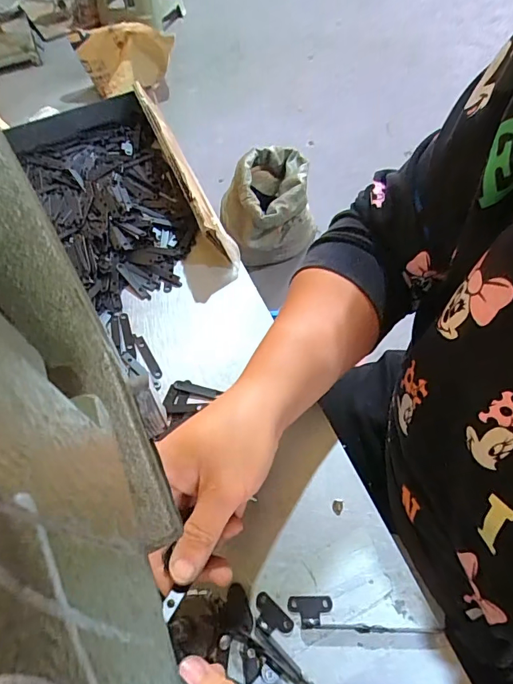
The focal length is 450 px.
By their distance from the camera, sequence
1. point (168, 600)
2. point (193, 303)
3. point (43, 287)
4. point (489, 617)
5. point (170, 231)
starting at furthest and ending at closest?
point (170, 231), point (193, 303), point (489, 617), point (168, 600), point (43, 287)

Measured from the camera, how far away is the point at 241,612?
0.30 metres

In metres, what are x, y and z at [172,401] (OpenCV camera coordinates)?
(-0.073, 0.052, 0.390)

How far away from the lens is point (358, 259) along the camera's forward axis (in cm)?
34.4

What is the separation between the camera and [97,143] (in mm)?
592

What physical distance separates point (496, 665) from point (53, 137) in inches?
29.26

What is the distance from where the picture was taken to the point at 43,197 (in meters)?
0.54

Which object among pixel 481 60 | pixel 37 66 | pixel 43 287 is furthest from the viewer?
pixel 37 66

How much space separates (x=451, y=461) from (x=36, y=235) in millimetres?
303

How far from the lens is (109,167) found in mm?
565

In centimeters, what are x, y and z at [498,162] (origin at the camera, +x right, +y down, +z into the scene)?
(13.5, -10.0, 25.1)

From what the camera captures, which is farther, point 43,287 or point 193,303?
point 193,303

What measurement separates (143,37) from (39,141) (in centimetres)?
158.1

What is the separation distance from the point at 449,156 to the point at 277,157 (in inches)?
45.78

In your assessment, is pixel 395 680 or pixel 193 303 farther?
pixel 193 303

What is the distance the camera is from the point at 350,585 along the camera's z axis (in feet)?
1.01

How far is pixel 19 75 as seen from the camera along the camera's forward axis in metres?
2.27

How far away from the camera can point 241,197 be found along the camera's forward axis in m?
1.27

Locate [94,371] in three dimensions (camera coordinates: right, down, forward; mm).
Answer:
(-56, 10, 156)

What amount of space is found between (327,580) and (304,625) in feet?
0.10

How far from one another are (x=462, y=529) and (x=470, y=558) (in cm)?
2.4

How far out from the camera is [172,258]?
0.47 m

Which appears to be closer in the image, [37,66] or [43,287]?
[43,287]
